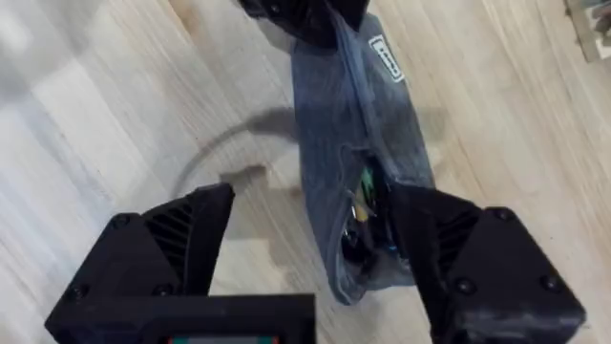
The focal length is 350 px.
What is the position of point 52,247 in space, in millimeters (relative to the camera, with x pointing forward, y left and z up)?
(312, 231, -72)

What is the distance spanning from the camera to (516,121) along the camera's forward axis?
1.029ft

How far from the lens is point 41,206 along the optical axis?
306mm

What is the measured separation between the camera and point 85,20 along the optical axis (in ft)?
0.94

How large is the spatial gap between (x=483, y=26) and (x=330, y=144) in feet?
0.59

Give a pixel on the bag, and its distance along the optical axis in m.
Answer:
(353, 114), 0.221 m

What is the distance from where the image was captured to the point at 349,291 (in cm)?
26.5

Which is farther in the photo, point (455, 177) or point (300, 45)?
point (455, 177)

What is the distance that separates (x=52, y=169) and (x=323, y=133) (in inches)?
9.43

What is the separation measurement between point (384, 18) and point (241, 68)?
12.9cm

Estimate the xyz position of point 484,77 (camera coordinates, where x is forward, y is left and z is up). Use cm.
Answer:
(30.7, -15.4, 7.9)

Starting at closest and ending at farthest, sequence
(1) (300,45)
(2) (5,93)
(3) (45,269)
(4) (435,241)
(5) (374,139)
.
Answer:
1. (4) (435,241)
2. (5) (374,139)
3. (1) (300,45)
4. (2) (5,93)
5. (3) (45,269)

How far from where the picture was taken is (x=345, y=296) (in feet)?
0.83

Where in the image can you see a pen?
(360, 209)

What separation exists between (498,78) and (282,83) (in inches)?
7.52

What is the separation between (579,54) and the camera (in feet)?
1.01

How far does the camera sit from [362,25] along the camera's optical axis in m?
0.24

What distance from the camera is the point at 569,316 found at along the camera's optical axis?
95 millimetres

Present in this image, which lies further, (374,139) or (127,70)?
(127,70)
